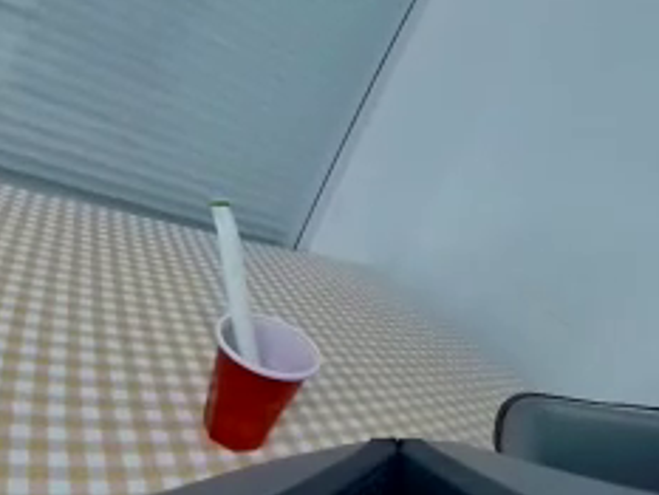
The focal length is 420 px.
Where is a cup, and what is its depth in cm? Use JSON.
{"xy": [247, 400], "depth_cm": 24.8}
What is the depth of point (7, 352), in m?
0.220
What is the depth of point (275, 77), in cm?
62.8
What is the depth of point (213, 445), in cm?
25.2
